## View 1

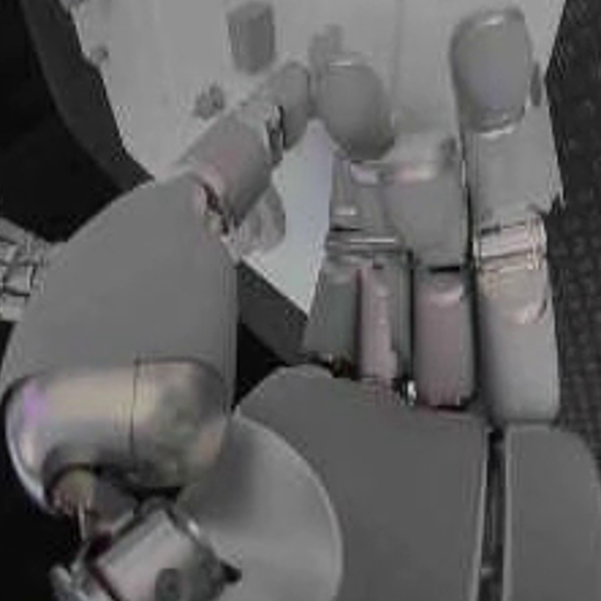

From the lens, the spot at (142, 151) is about 34.9 cm away.
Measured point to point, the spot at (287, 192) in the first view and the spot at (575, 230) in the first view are 15.2 cm apart.
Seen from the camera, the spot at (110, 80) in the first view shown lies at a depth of 30.9 cm.
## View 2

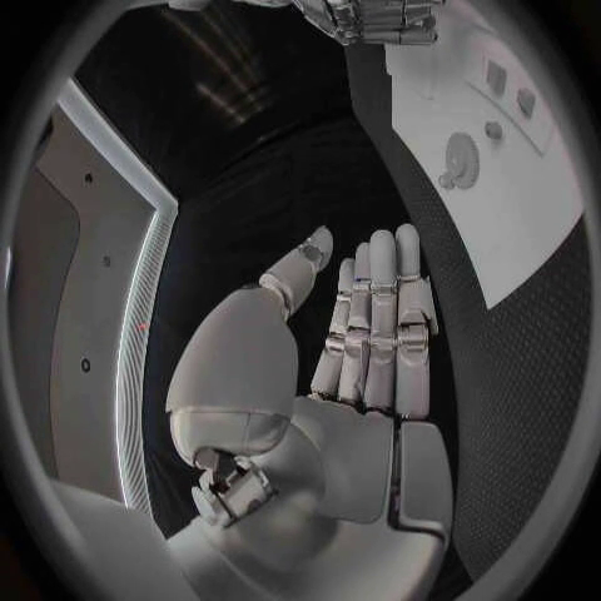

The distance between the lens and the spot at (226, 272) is 85.6 cm.
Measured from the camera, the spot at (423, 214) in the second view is 29.8 cm away.
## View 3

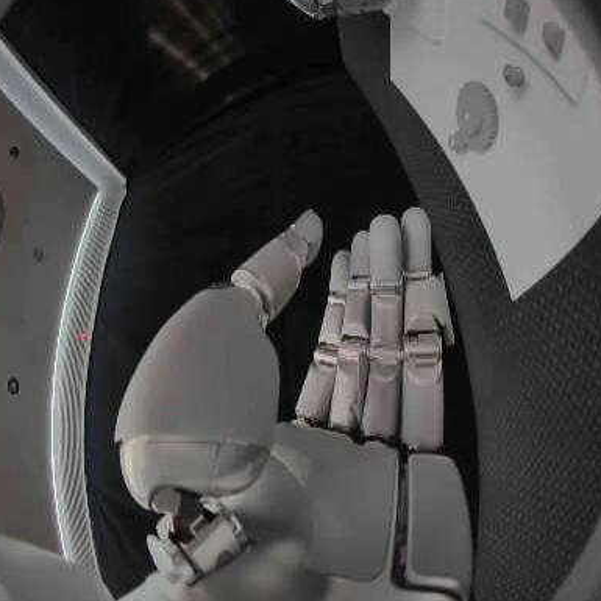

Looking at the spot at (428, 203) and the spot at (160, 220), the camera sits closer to the spot at (428, 203).
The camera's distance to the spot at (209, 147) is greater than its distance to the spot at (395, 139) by 60.8 cm.
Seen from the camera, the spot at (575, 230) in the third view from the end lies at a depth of 11.9 cm.
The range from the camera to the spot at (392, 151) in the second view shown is 35.7 cm.
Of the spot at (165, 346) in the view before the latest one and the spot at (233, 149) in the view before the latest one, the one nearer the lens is the spot at (165, 346) in the view before the latest one.
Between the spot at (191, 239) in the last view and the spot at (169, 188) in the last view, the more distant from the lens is the spot at (169, 188) in the last view.
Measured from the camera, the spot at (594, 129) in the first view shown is 9.4 cm away.
